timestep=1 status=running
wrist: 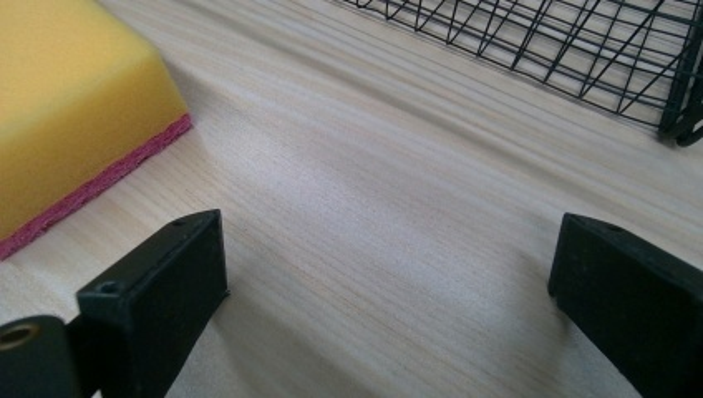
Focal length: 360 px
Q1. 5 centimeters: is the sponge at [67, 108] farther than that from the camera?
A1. Yes.

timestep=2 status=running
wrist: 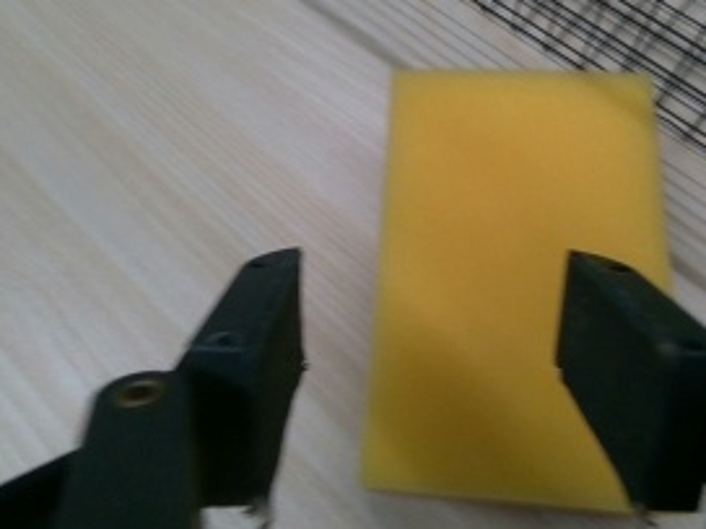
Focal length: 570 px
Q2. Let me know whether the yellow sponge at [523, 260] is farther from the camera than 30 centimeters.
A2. No.

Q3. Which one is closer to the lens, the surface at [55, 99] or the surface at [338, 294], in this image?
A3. The surface at [338, 294].

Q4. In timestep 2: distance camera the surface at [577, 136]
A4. 14.8 centimeters.

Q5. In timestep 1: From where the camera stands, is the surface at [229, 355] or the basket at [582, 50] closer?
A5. The surface at [229, 355].

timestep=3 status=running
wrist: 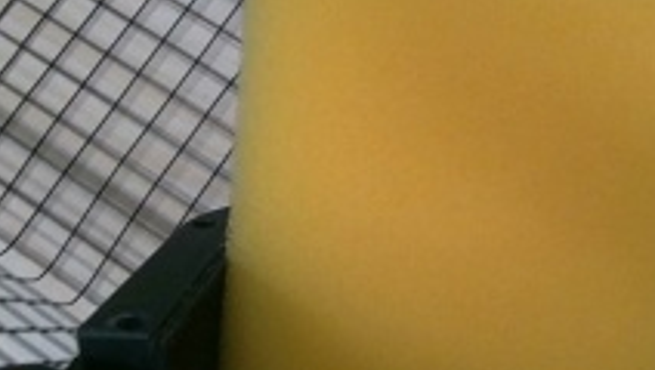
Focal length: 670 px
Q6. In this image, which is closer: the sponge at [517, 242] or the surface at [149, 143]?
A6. The sponge at [517, 242].

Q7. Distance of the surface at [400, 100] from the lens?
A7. 7.4 centimeters.

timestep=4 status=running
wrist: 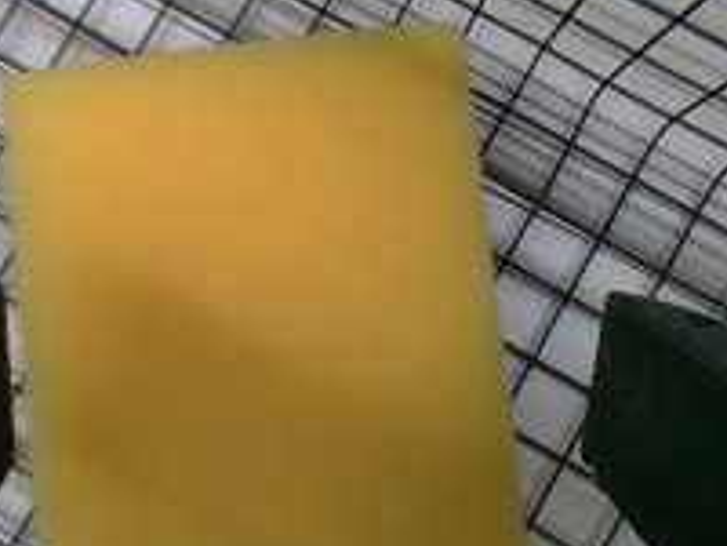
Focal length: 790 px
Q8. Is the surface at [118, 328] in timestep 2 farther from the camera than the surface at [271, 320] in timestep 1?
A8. Yes.

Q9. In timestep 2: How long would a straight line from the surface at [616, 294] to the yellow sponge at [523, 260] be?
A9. 6.0 centimeters.

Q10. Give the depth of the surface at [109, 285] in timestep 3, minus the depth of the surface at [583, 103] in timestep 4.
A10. 5.7 centimeters.

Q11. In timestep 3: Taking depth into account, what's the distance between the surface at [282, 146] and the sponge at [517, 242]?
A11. 2.8 centimeters.

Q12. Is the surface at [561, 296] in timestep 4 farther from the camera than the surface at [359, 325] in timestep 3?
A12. Yes.

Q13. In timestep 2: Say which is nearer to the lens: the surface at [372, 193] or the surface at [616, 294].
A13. The surface at [616, 294].

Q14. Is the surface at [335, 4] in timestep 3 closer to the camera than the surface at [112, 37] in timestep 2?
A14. Yes.

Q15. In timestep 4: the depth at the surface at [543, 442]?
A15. 15.3 centimeters.

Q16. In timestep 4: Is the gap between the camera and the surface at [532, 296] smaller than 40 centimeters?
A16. Yes.

